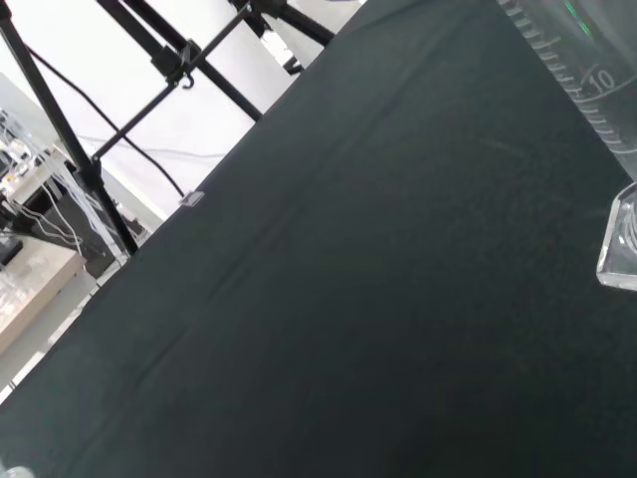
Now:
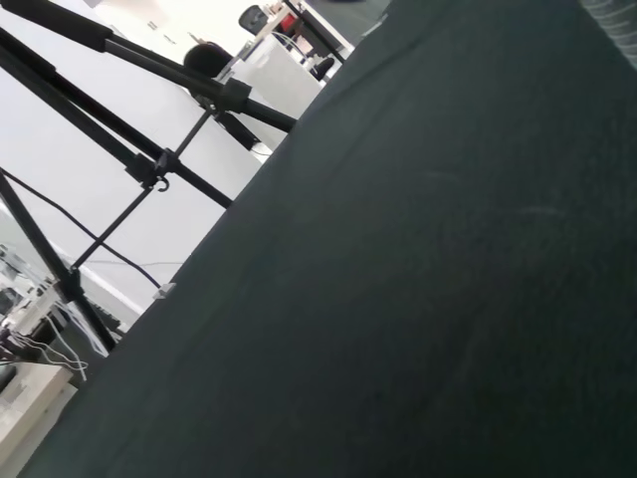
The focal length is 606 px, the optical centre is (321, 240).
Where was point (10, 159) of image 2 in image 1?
[17, 24]
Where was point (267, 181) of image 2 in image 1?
[302, 101]
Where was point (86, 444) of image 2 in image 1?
[119, 341]
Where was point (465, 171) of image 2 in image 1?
[533, 148]
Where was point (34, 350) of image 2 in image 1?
[28, 219]
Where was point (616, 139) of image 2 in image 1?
out of view
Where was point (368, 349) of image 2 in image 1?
[426, 314]
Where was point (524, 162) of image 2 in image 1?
[599, 155]
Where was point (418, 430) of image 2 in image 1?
[480, 405]
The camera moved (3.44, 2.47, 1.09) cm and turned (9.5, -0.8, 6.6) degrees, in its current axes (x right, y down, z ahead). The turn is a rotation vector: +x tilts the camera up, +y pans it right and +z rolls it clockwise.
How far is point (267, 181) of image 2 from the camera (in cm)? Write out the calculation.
In image 1: (302, 101)
Lens distortion: small
Corrected for the turn = (302, 101) rotated by (-9.5, 0.8, -6.6) degrees = (301, 206)
Shift in x = 301 - 267 = 34 px
Pixels from centre = 301 - 321 = -20 px
Depth = (focal length · move right - pixels from centre · move ahead) / shift = (606 · 3.44 - (-20) · 1.09) / 34 = (2084.64 - (-21.8)) / 34 = 2106.44 / 34 = 62.0 cm
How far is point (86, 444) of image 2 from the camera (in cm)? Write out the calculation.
In image 1: (119, 341)
Lens distortion: small
Corrected for the turn = (119, 341) rotated by (-9.5, 0.8, -6.6) degrees = (139, 471)
Shift in x = 139 - 86 = 53 px
Pixels from centre = 139 - 321 = -182 px
Depth = (focal length · move right - pixels from centre · move ahead) / shift = (606 · 3.44 - (-182) · 1.09) / 53 = (2084.64 - (-198.38)) / 53 = 2283.02 / 53 = 43.1 cm
